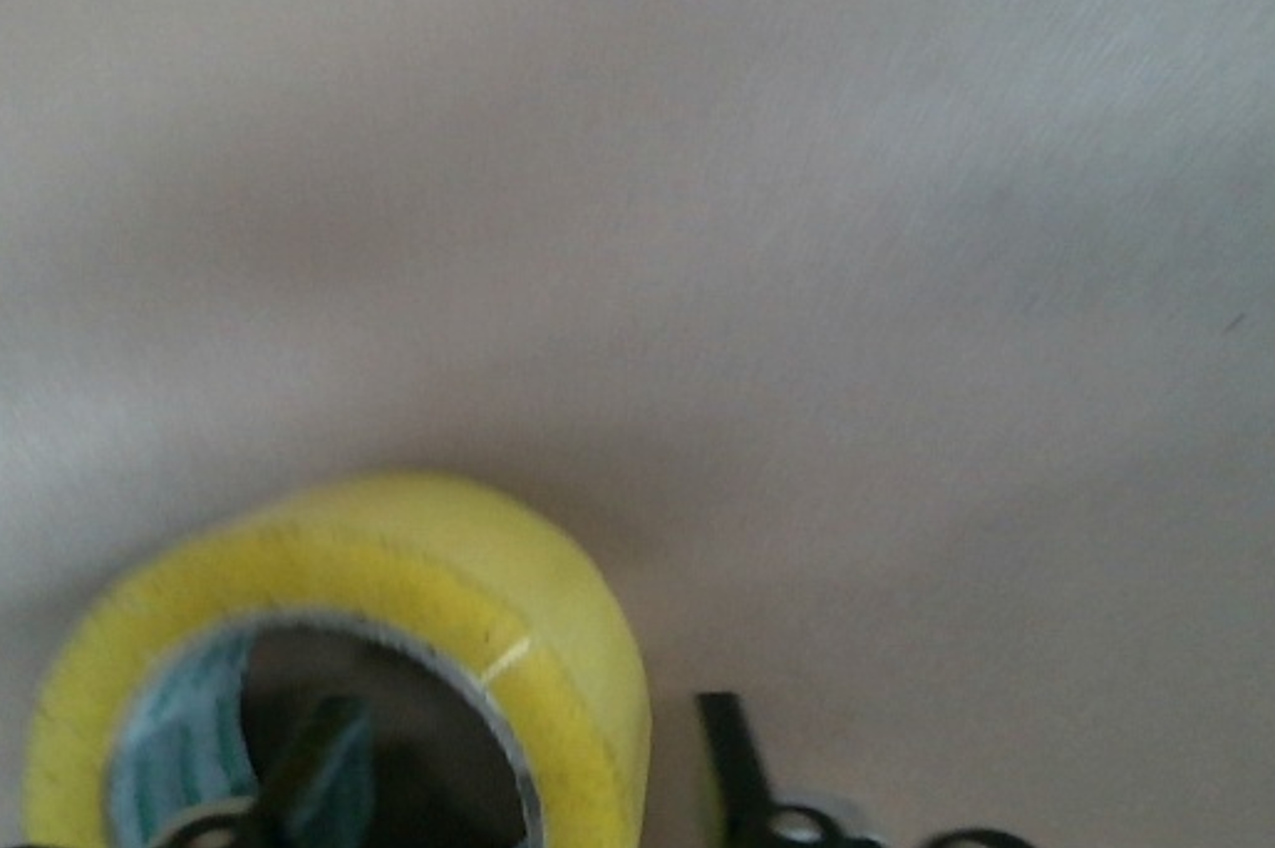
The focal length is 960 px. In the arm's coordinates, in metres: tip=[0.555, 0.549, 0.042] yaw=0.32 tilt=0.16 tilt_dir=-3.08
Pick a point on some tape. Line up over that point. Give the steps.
Tape: pixel (435, 569)
Going straight down, the gripper lands at: (530, 735)
Offset right in the picture ≈ -0.011 m
Offset up in the picture ≈ 0.034 m
Picture right, in the arm's axes = (cos(yaw), sin(yaw)) = (cos(0.32), sin(0.32)) = (0.949, 0.315)
Picture up, in the arm's axes = (-sin(yaw), cos(yaw)) = (-0.315, 0.949)
Move = offset right · picture right + offset up · picture up = -0.011 · (0.949, 0.315) + 0.034 · (-0.315, 0.949) = (-0.021, 0.029) m
Target = tip + move = (0.555, 0.549) + (-0.021, 0.029) = (0.534, 0.578) m
Distance to move = √((-0.021)² + 0.029²) = 0.036 m
Lined up to begin with (within 0.02 m)? 0.036 ≥ 0.02, so no
